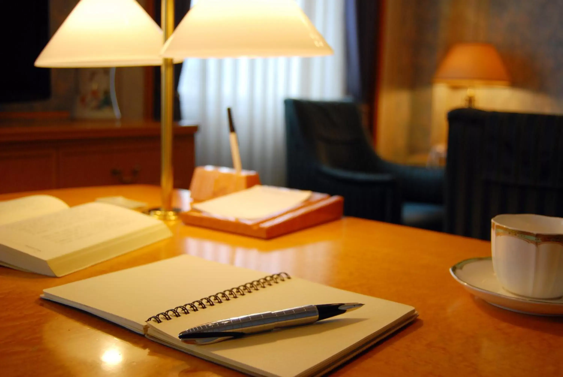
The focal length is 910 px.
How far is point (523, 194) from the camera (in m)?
1.654
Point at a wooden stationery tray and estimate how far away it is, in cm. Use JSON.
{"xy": [275, 222], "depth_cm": 113.1}
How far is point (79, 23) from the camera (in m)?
1.157
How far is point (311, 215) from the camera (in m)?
1.186
